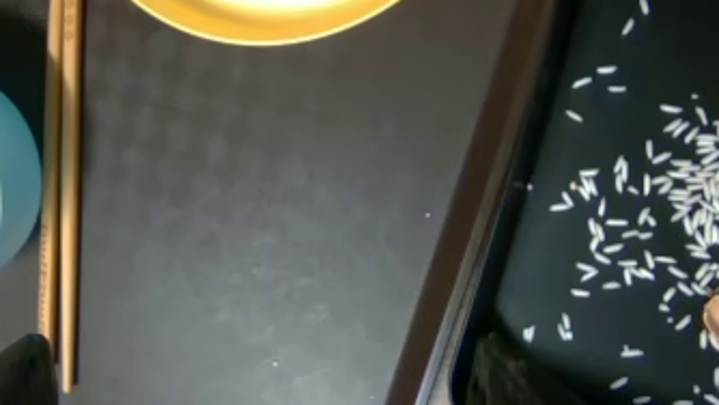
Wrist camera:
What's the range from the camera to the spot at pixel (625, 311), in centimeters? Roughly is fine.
28 centimeters.
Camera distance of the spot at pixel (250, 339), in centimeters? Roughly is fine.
31 centimeters.
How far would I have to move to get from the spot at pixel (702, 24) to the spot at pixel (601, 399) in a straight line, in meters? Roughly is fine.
0.14 meters.
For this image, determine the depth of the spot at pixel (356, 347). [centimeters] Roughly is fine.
30 centimeters.
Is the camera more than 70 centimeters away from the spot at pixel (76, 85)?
Nope.
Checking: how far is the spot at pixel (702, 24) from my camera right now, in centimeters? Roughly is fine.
25 centimeters.
